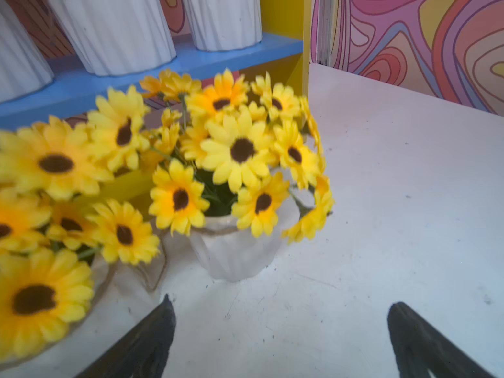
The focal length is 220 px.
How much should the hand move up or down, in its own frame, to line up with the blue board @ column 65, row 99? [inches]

up: 2.8 inches

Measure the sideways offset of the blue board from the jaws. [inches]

left: 6.9 inches

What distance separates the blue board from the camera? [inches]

7.0 inches

